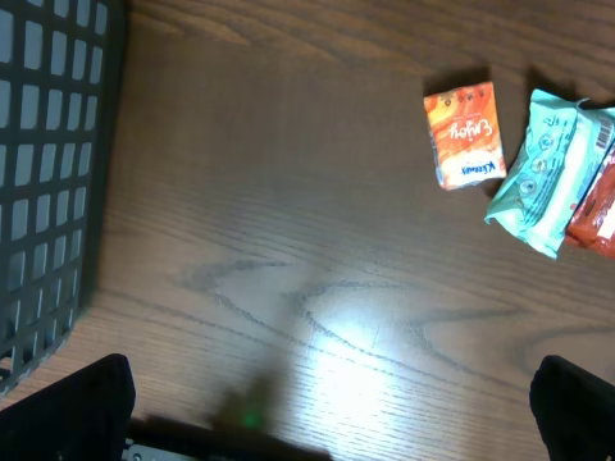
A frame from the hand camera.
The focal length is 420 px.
Q1. Which of pixel (x=231, y=37) or pixel (x=13, y=103) is the shorter distance from the camera?
A1. pixel (x=13, y=103)

Q2. Estimate how far from the lens pixel (x=318, y=150) is.
A2. 0.364 metres

Q3. Not the pixel distance, the real one: how far is pixel (x=203, y=238) from pixel (x=231, y=37)?
A3. 0.179 metres

Q4. Give the depth of pixel (x=156, y=247) relative to the camera.
A4. 0.404 metres

